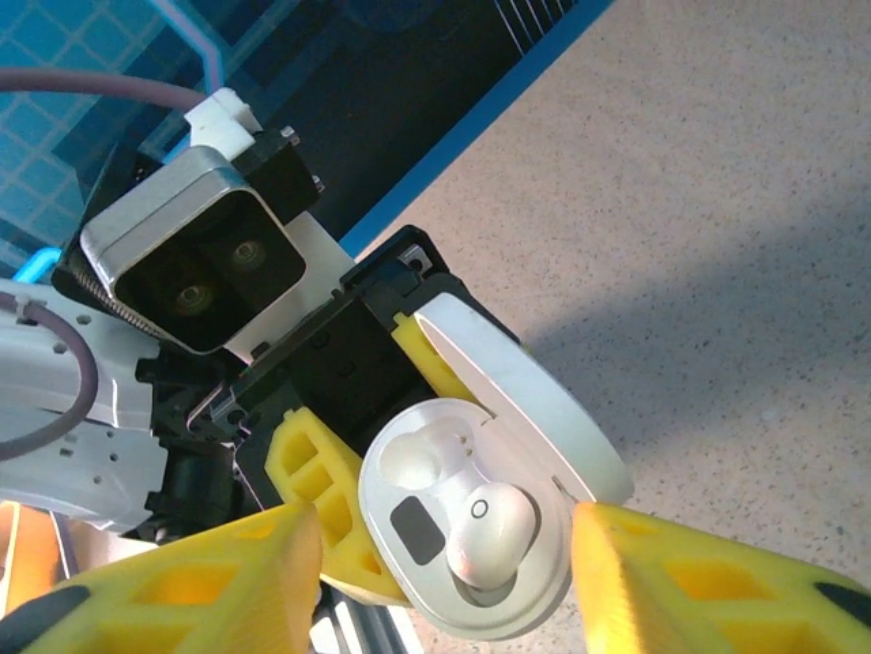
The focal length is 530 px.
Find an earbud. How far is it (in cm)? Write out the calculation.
Position in the image: (491, 537)
Opposite edges: (467, 582), (515, 486)
Apparent size = sqrt((515 - 467)**2 + (582 - 486)**2) = 107 px
True size ~ 2.2 cm
Distance from the camera = focal length * true size / apparent size = 530 * 2.2 / 107 = 10.9 cm
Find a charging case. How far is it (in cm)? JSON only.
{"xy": [472, 448], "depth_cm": 12.7}
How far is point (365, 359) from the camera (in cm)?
18.4
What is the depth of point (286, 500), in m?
0.142
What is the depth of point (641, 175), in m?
0.481
